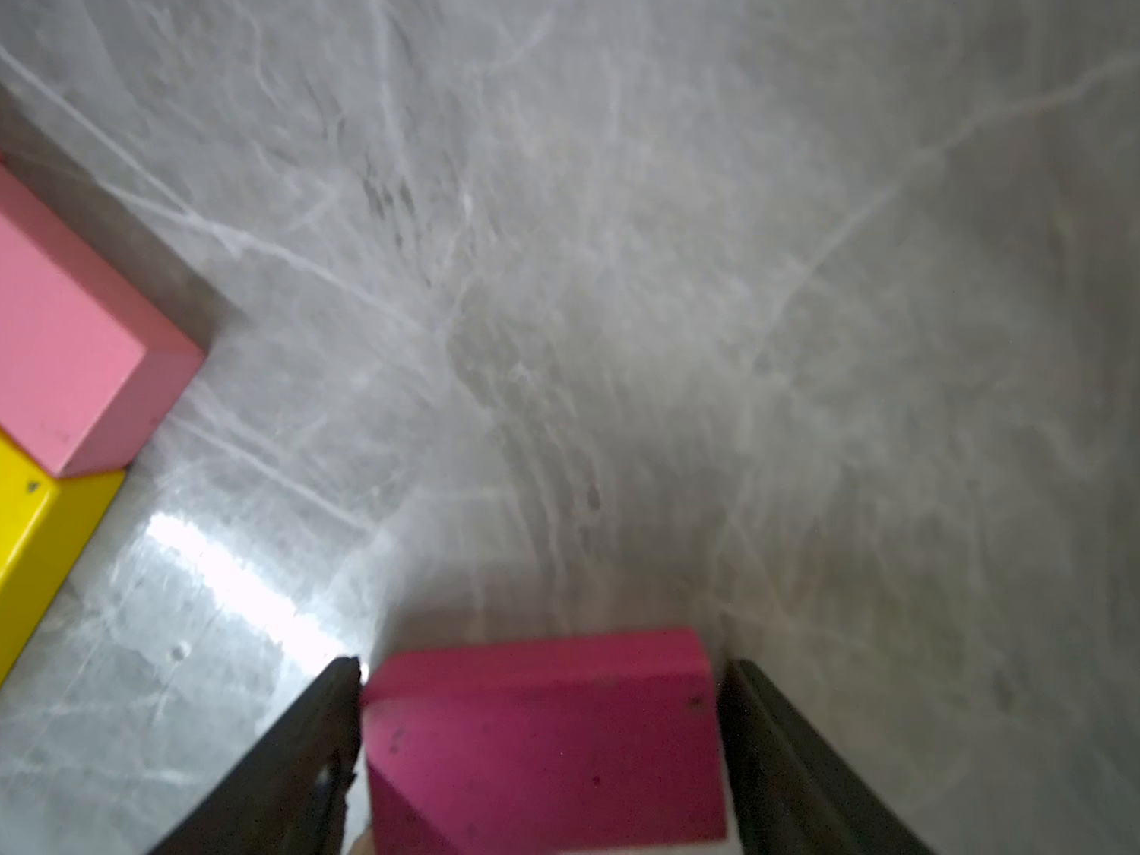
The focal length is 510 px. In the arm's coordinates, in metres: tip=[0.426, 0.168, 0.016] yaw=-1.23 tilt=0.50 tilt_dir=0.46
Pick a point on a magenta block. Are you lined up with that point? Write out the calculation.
Magenta block: at (1, 292)
Spot straight below the gripper: (543, 690)
Error right in the image ≈ -0.098 m
Error up in the image ≈ 0.067 m
Image right, in the arm's axes = (cos(yaw), sin(yaw)) = (cos(-1.23), sin(-1.23)) = (0.334, -0.942)
Image up, in the arm's axes = (-sin(yaw), cos(yaw)) = (0.942, 0.334)
Move = error right × image right + error up × image up = -0.098 × (0.334, -0.942) + 0.067 × (0.942, 0.334) = (0.030, 0.115) m
Target = tip + move = (0.426, 0.168) + (0.030, 0.115) = (0.456, 0.283) m
Distance to move = √(0.030² + 0.115²) = 0.119 m
Lined up (within 0.02 m)? 0.119 ≥ 0.02, so no
